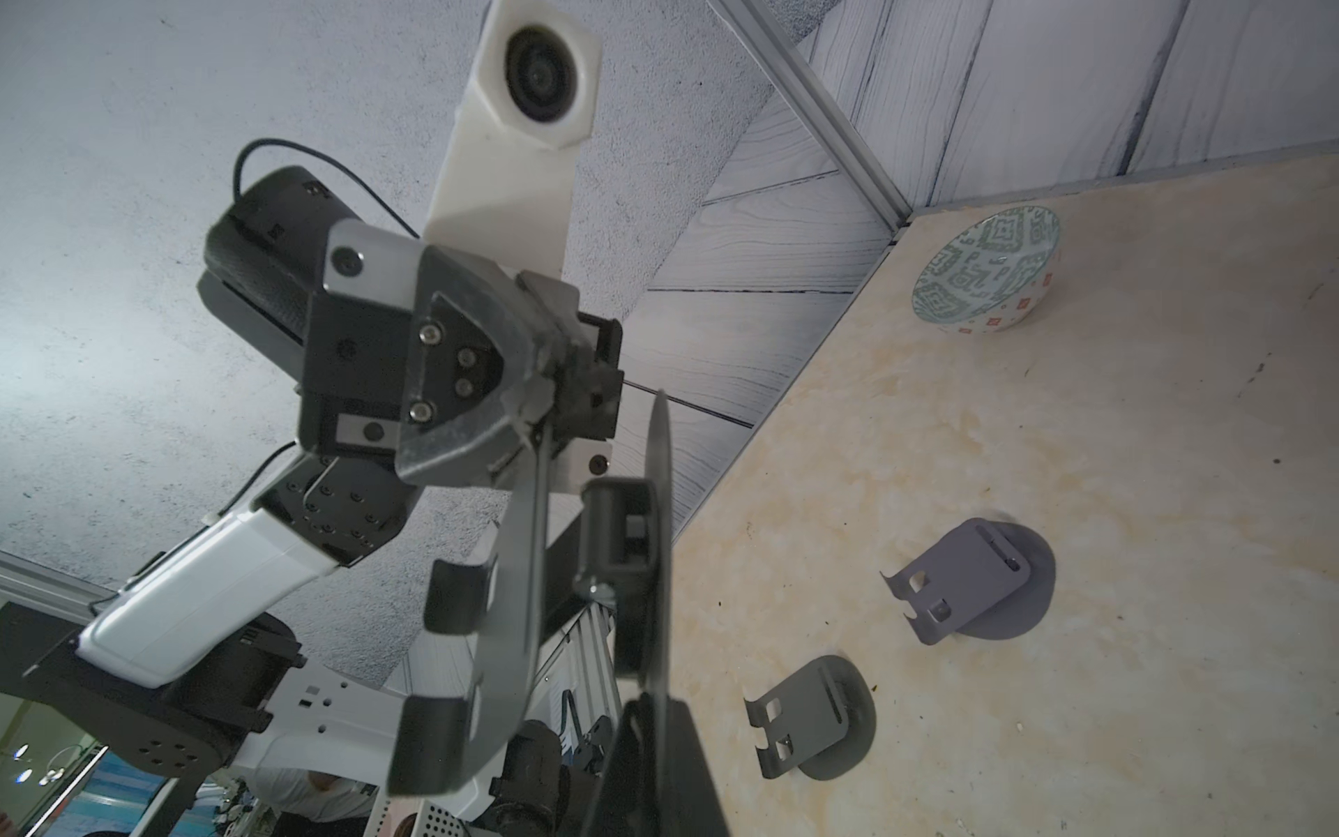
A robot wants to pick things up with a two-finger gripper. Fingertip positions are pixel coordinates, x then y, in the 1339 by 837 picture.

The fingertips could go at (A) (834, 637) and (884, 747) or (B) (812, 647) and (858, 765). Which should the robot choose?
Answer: B

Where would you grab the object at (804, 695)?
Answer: [[787, 674], [819, 777]]

